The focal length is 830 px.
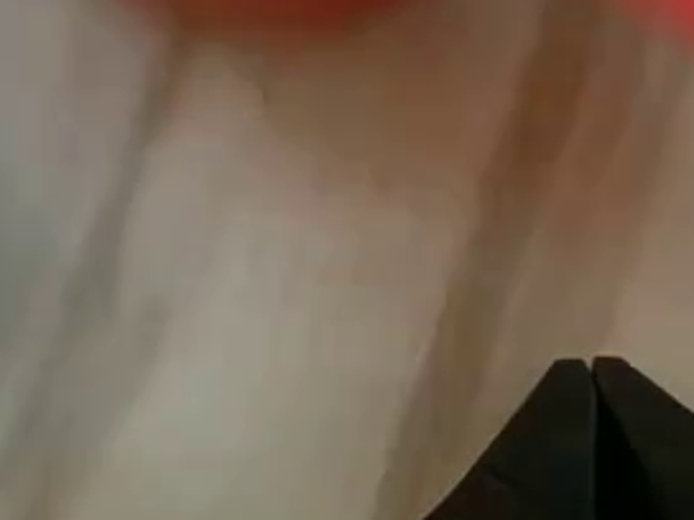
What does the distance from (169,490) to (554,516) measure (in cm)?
6.2

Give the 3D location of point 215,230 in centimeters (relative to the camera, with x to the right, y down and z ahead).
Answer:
(-1.7, -0.4, 11.6)

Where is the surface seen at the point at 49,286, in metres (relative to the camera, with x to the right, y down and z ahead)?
(-0.037, 0.003, 0.115)

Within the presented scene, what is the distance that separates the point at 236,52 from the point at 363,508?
6.4 centimetres

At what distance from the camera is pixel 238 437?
11.2 centimetres

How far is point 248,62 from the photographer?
0.388 ft

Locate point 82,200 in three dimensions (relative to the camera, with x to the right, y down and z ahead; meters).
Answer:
(-0.033, -0.008, 0.117)

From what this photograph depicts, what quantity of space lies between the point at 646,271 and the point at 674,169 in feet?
0.052

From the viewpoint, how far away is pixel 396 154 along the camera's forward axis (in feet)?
0.382

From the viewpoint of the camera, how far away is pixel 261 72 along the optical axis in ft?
0.388

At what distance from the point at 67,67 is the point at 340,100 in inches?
1.41

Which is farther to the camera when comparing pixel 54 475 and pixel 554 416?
pixel 54 475

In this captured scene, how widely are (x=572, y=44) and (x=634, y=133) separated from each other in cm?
1.6

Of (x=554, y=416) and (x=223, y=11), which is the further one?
(x=223, y=11)

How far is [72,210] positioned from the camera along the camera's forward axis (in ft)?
0.382

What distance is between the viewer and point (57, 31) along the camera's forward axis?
120 millimetres

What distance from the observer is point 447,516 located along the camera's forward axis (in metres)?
0.065

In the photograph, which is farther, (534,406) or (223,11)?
(223,11)

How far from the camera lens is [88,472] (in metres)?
0.112

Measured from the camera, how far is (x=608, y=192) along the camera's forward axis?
11.5 centimetres

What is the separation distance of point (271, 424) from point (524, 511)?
0.053 m
